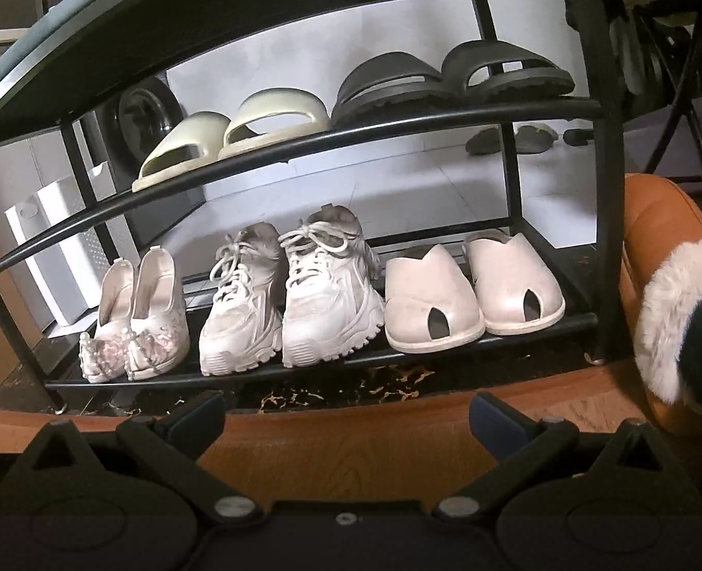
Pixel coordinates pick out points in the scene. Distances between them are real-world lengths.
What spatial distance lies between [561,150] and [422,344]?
4.267ft

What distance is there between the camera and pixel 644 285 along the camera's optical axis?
0.875 feet

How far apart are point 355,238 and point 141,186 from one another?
0.243m

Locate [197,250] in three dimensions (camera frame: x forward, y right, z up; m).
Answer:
(1.071, -0.454, 0.107)

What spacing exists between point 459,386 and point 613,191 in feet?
0.803

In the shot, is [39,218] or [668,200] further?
[39,218]

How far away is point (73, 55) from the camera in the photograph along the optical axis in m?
0.273

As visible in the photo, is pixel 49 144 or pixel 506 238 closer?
pixel 506 238

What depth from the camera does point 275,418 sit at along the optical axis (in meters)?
0.396

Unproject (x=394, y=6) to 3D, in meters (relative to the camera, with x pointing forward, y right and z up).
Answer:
(1.372, 0.196, 1.249)

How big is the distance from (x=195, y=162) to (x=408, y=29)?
5.103ft

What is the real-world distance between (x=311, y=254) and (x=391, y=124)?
0.612 ft

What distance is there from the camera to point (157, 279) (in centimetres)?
54.0

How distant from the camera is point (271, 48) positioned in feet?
4.908

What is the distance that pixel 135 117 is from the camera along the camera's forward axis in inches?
50.40

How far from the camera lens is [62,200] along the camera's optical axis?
0.710 metres

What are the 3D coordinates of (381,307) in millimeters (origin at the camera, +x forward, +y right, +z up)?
(417, 33, -24)

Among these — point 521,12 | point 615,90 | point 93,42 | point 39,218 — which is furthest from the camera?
point 521,12

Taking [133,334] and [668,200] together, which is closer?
[668,200]

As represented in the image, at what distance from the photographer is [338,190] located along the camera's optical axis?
129.3 centimetres

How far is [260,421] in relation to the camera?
39.6 centimetres

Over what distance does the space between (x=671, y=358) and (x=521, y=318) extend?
0.142 metres

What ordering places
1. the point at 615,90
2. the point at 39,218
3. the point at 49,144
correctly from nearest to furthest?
the point at 615,90, the point at 39,218, the point at 49,144
